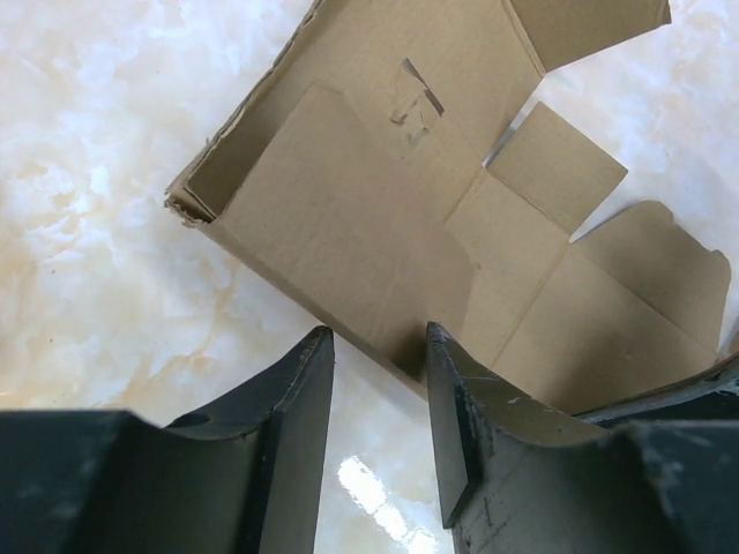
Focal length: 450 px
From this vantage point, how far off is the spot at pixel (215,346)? 197 mm
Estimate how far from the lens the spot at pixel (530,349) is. 219 mm
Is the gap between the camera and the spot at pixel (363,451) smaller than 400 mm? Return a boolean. true
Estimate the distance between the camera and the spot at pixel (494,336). 216 mm
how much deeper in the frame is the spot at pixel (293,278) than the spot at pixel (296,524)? 43 mm
